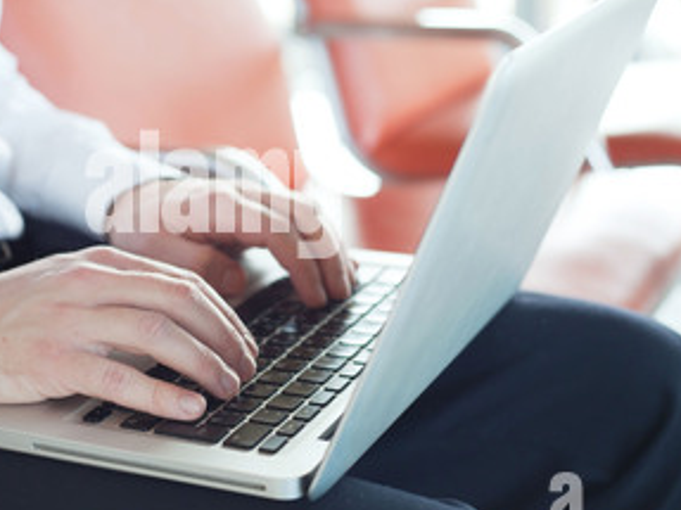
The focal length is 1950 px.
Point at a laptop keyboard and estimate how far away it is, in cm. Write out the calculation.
Pixel: (281, 371)
Endpoints: (88, 423), (402, 273)
Size in the image = sqrt((402 - 88)**2 + (423 - 273)**2) = 348 px
Real size ~ 17.4 cm
Depth = focal length * real size / size in the image = 1950 * 17.4 / 348 = 97.5 cm
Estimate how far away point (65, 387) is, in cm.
90.2
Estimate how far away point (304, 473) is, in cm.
84.8
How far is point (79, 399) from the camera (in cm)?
92.2
